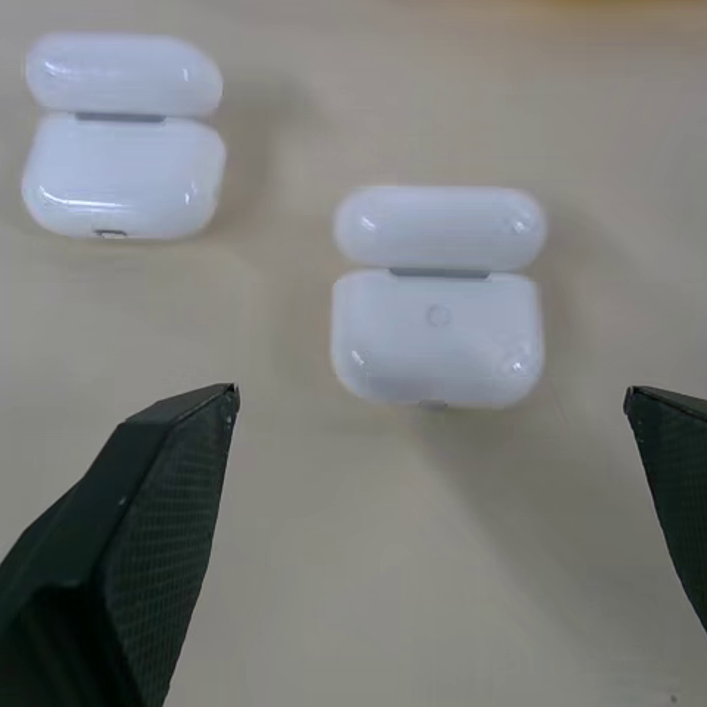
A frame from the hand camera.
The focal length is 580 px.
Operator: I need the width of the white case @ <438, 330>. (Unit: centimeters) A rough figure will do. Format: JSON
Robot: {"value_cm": 5}
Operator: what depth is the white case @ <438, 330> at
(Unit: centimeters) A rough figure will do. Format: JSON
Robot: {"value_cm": 13}
